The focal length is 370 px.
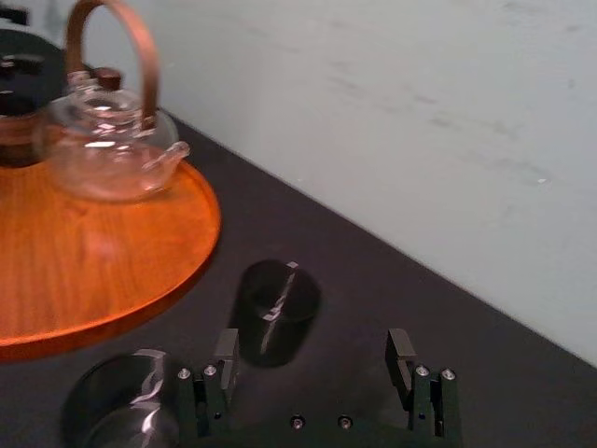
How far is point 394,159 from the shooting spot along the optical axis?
0.454m

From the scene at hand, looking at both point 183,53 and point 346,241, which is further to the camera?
point 183,53

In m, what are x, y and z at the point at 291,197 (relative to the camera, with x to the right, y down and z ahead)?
(-0.013, -0.045, 0.512)

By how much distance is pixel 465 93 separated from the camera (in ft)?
1.269

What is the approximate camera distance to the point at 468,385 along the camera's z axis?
1.085ft

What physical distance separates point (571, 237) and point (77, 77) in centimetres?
54.9

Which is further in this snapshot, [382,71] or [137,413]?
[382,71]

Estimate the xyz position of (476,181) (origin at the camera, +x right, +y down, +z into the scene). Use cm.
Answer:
(19.8, -5.4, 41.2)

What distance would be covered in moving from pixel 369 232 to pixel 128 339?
323 millimetres

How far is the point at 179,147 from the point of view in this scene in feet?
1.178

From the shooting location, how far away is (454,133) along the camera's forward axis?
405mm

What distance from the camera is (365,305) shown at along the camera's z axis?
0.378m

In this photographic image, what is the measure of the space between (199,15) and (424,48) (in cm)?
34.0

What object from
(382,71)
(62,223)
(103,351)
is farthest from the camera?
(382,71)

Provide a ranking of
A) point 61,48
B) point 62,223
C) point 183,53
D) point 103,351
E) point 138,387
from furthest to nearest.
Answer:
point 61,48 → point 183,53 → point 62,223 → point 103,351 → point 138,387

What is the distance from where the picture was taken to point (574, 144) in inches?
13.87

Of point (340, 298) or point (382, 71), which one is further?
point (382, 71)

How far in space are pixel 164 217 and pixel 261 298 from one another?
0.151m

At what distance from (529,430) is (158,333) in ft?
1.050

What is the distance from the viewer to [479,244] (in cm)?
43.5

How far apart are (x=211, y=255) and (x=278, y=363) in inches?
5.11

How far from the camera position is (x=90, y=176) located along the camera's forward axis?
1.187ft

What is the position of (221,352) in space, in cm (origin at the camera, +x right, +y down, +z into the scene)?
(-3.5, 5.4, 16.1)
